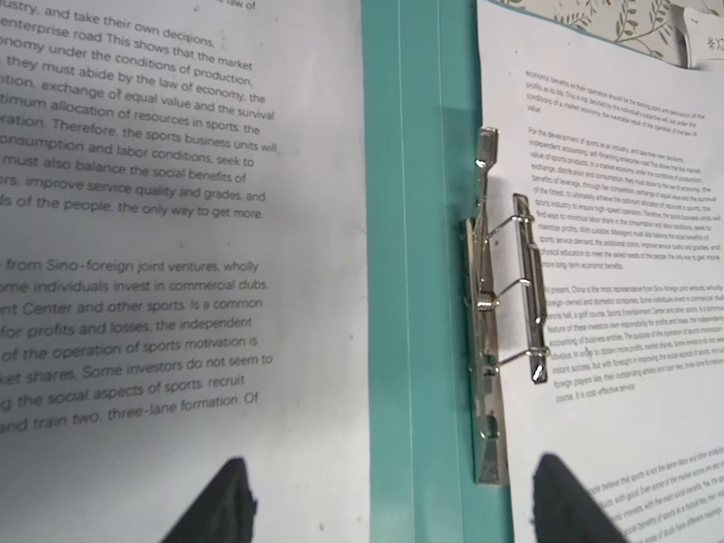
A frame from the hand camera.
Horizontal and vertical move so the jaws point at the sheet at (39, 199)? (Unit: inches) left 3.8, then up 1.2
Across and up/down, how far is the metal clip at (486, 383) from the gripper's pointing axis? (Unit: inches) right 1.5, then down 2.0
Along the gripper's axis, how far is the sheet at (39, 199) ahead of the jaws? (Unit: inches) 2.4
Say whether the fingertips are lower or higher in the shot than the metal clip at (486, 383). lower
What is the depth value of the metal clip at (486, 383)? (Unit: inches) 7.3
